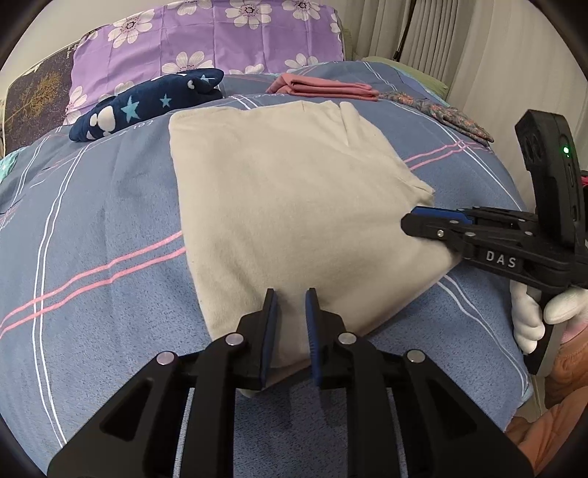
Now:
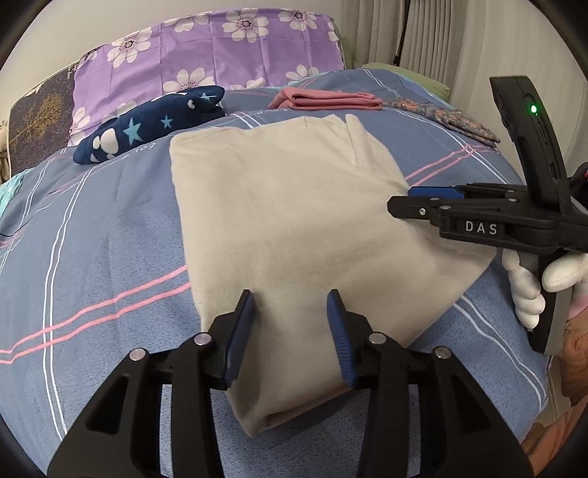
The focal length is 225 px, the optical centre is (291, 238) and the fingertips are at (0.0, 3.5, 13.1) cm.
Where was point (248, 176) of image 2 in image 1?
[244, 152]
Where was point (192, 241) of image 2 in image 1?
[189, 206]
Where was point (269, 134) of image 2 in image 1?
[266, 115]
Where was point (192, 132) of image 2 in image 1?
[191, 110]
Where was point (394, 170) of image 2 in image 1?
[386, 153]
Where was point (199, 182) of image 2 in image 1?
[196, 155]
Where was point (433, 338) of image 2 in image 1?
[414, 311]
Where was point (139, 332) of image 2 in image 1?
[132, 296]
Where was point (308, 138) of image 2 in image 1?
[304, 120]
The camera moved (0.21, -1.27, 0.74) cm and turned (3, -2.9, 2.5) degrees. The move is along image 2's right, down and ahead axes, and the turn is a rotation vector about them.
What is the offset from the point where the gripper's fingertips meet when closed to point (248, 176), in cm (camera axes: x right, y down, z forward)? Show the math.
In image 1: (244, 152)
Lens distortion: small
Without the rotation = (244, 152) rotated by (-3, 2.9, -2.5) degrees = (253, 168)
Disparity in y = 168 - 176 = -8 px, too small to triangulate
Estimated depth: about 18.6 cm
Right of the camera: about -3.6 cm
Down from the camera: about -5.3 cm
From the fingertips = (right, down, depth) - fingertips = (-3.6, -5.3, 18.6) - (0.0, 3.5, 13.1) = (-3.6, -8.8, 5.5) cm
Between the fingers? no
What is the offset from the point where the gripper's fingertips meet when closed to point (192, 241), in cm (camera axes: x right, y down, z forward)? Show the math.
In image 1: (189, 206)
Lens distortion: too large to triangulate
Estimated depth: about 13.5 cm
Right of the camera: about -6.3 cm
Down from the camera: about 0.2 cm
From the fingertips = (right, down, depth) - fingertips = (-6.3, 0.2, 13.5) - (0.0, 3.5, 13.1) = (-6.3, -3.3, 0.4) cm
Between the fingers? no
